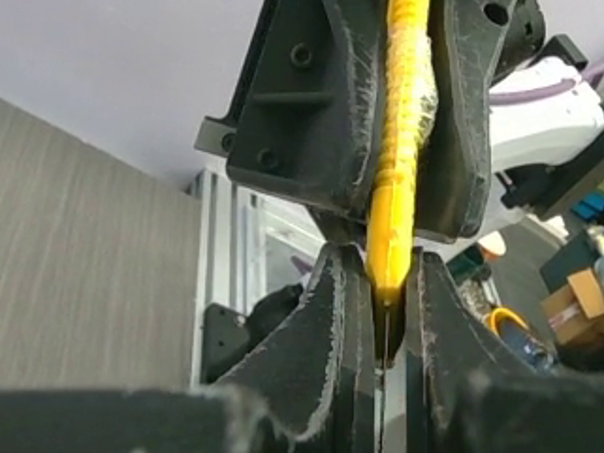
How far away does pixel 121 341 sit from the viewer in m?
0.69

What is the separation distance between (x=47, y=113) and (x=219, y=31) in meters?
0.21

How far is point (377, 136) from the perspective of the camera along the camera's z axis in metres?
0.14

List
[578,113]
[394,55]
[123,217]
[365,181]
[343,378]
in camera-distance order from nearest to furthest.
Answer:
[343,378], [365,181], [394,55], [578,113], [123,217]

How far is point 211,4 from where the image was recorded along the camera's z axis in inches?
30.30

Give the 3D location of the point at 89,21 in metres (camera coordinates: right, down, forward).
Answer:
(-0.215, -0.210, 0.772)

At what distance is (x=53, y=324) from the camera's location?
0.66 meters

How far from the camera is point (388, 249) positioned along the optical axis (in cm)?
12.9

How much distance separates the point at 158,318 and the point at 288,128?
0.56 m

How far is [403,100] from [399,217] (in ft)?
0.09

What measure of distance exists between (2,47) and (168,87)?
16.7cm

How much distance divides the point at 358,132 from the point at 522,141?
0.33 meters

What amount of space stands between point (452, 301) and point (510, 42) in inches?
8.22

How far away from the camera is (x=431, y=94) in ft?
0.51

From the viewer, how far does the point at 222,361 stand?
0.72 meters

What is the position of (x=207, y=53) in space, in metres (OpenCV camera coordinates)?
(-0.101, -0.189, 0.810)

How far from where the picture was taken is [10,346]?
2.025 ft

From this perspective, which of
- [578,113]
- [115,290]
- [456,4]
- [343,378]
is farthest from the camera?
[115,290]

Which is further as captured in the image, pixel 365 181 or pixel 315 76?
pixel 315 76

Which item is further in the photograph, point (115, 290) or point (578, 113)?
point (115, 290)

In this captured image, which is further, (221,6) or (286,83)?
(221,6)

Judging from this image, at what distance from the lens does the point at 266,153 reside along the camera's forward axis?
20.0 cm

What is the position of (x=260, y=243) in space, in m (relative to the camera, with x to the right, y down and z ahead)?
(-0.048, 0.019, 0.914)
